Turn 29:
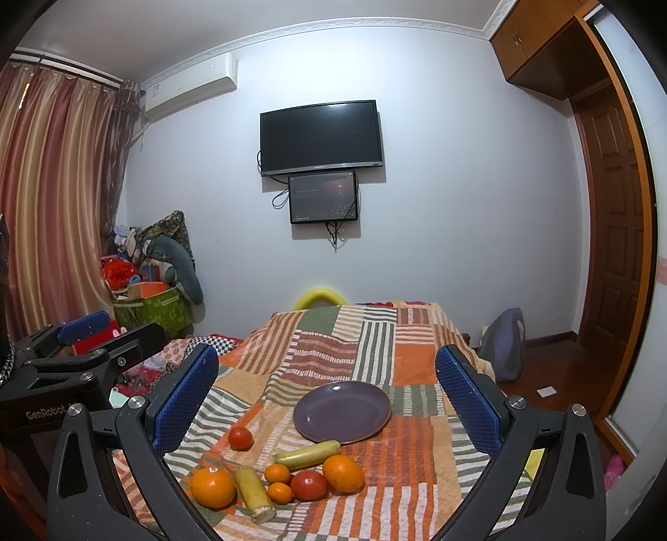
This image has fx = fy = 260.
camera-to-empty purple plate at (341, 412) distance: 0.46 metres
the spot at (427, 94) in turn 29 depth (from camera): 1.26 metres
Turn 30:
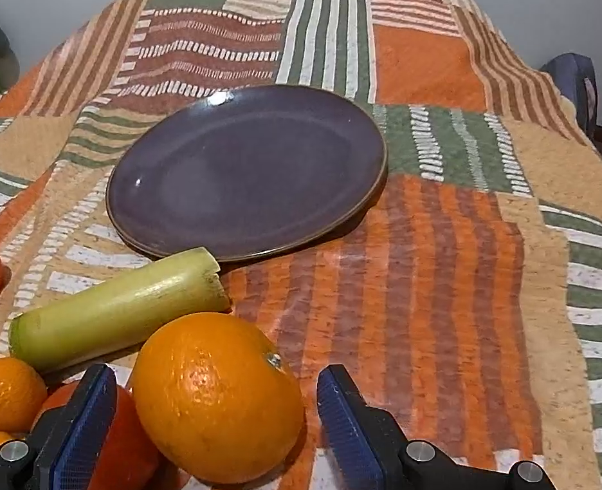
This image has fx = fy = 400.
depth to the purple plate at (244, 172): 0.27 metres
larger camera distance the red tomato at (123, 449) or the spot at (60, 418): the red tomato at (123, 449)
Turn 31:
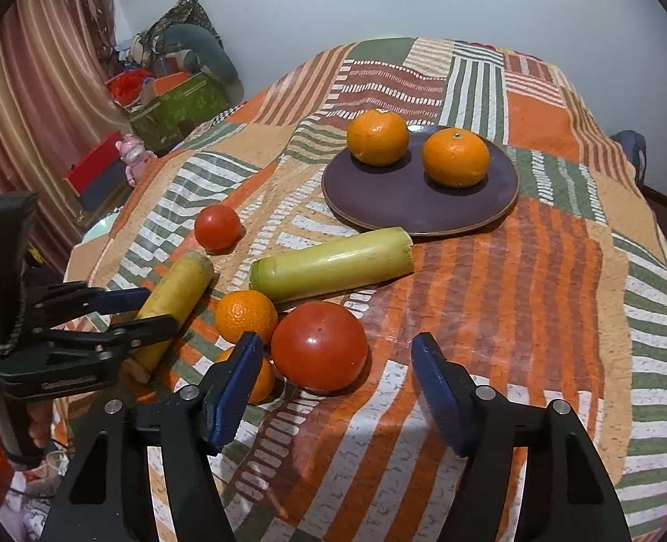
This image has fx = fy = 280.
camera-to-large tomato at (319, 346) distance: 0.12 metres
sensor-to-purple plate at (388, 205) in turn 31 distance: 0.24 metres
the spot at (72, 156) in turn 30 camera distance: 0.30 metres
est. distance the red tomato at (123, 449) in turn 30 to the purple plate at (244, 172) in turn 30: 0.20 metres
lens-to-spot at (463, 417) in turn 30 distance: 0.14 metres
